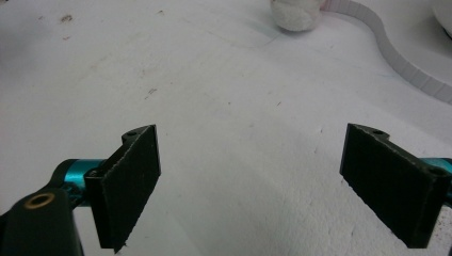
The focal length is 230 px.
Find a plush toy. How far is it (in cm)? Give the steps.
Position in the image: (295, 13)
Edge pixels: (273, 15), (320, 15)
Size in the image = 320 - 273 = 47 px
Physical size ≈ 4.7 cm
Depth = focal length * physical size / size in the image = 230 * 4.7 / 47 = 23.0 cm
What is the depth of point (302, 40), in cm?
24.3
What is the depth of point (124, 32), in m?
0.298
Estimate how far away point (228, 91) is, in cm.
21.5
